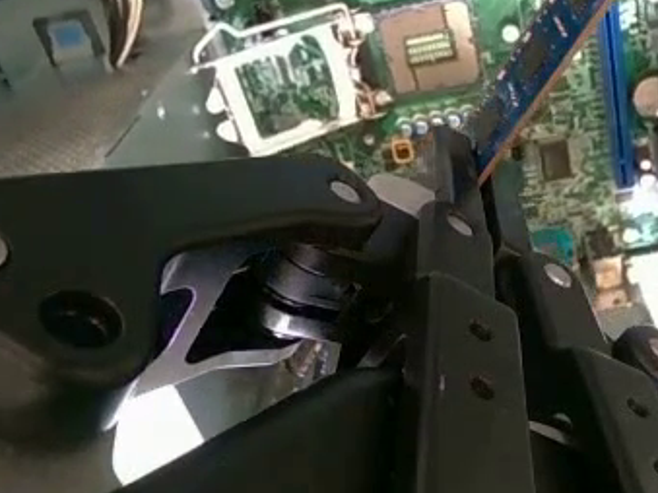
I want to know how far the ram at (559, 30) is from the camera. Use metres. 0.141 m
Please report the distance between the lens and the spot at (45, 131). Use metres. 0.286 m
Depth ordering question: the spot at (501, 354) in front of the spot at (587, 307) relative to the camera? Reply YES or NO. YES
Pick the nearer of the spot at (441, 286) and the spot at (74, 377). the spot at (74, 377)
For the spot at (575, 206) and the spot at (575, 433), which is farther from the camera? the spot at (575, 206)
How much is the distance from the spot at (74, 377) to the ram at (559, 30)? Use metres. 0.110 m
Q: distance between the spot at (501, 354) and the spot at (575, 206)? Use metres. 0.297 m
